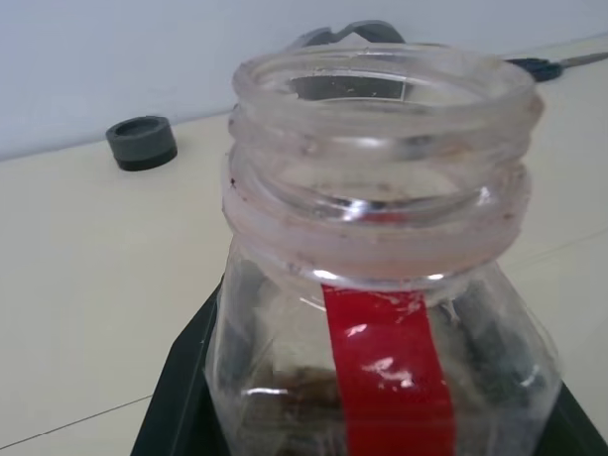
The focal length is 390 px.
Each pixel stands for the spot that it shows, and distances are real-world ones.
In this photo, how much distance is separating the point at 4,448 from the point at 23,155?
408 mm

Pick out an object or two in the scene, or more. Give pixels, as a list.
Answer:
- red label strip (387, 347)

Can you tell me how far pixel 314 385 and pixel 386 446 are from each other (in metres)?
0.015

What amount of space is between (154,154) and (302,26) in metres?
0.255

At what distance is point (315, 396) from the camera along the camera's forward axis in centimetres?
6.4

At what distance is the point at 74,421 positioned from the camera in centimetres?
18.7

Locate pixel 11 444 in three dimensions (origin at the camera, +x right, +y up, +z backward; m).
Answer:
(-0.139, -0.103, -0.181)

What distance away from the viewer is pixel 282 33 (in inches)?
19.44

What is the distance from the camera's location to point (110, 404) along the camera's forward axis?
0.630 ft

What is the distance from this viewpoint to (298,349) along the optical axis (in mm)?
83

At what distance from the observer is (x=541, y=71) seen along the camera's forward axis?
1.585ft

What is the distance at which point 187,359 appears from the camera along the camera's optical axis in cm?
7.3

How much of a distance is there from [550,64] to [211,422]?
59.9cm

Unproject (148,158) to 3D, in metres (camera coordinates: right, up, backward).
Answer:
(-0.164, 0.073, -0.407)

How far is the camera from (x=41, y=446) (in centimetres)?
17.8
